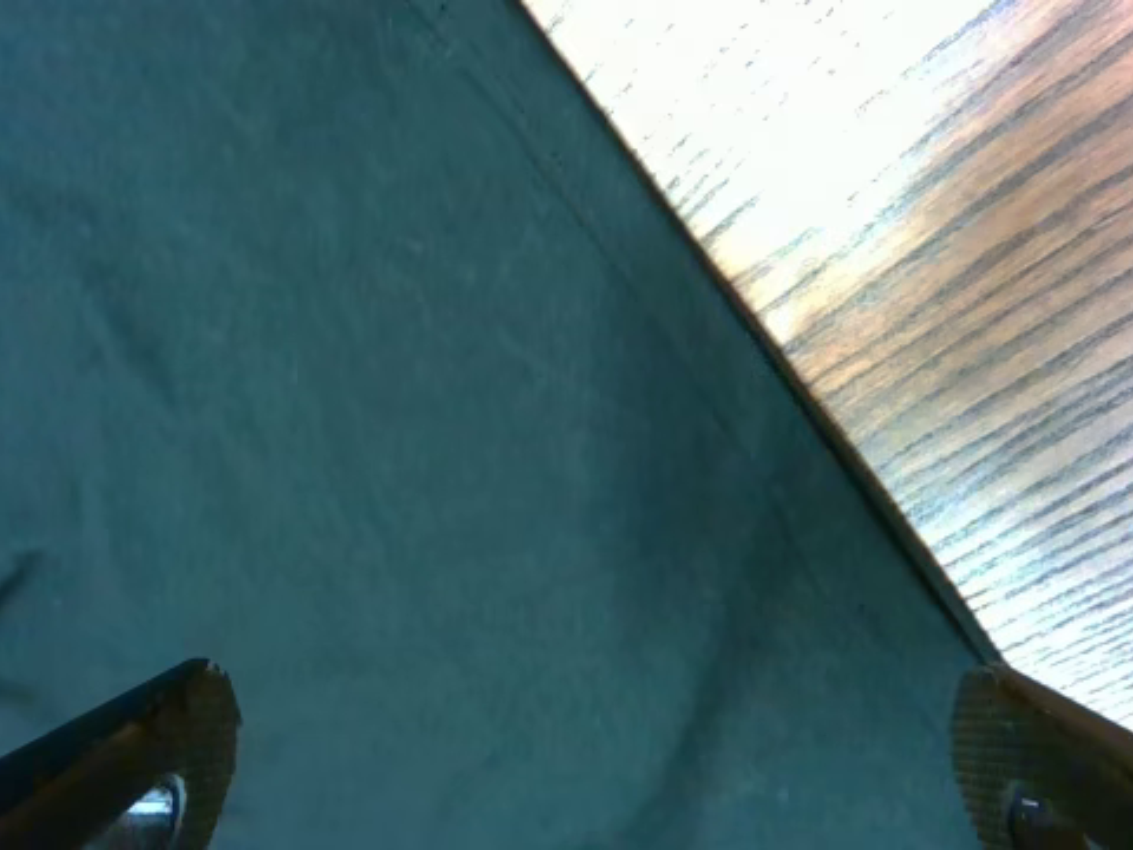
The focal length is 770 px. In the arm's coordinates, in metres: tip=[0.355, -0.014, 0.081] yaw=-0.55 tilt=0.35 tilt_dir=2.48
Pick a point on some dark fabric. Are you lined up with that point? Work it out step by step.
Dark fabric: pixel (324, 414)
Where the gripper would land: (732, 435)
Error right in the picture ≈ -0.115 m
Error up in the picture ≈ -0.013 m, ignoring height (the point only appears above the landing spot because of the viewpoint)
Picture right, in the arm's axes = (cos(yaw), sin(yaw)) = (cos(-0.55), sin(-0.55)) = (0.853, -0.523)
Picture up, in the arm's axes = (-sin(yaw), cos(yaw)) = (0.523, 0.853)
Move = error right * picture right + error up * picture up = -0.115 * (0.853, -0.523) + (-0.013) * (0.523, 0.853) = (-0.105, 0.049) m
New position = tip + move = (0.355, -0.014) + (-0.105, 0.049) = (0.250, 0.035) m
Length of the move = sqrt((-0.105)^2 + 0.049^2) = 0.116 m
Lined up (within 0.02 m)? 0.116 >= 0.02, so no
